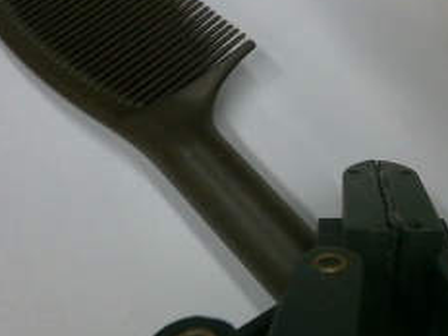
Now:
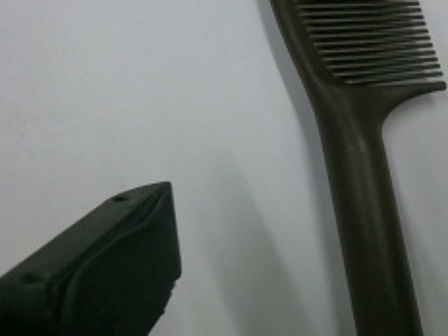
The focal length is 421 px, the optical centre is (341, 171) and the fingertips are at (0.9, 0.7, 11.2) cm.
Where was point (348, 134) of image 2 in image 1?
[179, 143]
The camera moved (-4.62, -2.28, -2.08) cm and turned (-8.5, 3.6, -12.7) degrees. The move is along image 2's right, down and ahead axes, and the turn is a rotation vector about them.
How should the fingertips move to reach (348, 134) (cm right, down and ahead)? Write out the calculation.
In image 1: (179, 143)
Lens distortion: small
Without the rotation = (179, 143) rotated by (8.5, -3.6, 12.7) degrees = (161, 38)
Parallax in x = 161 - 348 = -187 px
Pixels from centre = 161 - 341 = -180 px
Depth = (focal length * move right - pixels from centre * move ahead) / parallax = (421 * (-4.62) - (-180) * (-2.08)) / (-187) = (-1945.02 - 374.4) / (-187) = -2319.42 / (-187) = 12.4 cm
Right of the camera = (x - centre x) * depth / focal length = (348 - 341) * 12.4 / 421 = 0.2 cm
Down from the camera = (y - centre y) * depth / focal length = (134 - 171) * 12.4 / 421 = -1.1 cm
From the fingertips = (right, down, depth) - fingertips = (0.2, -1.1, 12.4) - (0.9, 0.7, 11.2) = (-0.7, -1.8, 1.2) cm
If I closed now, would that point be between the fingertips? no
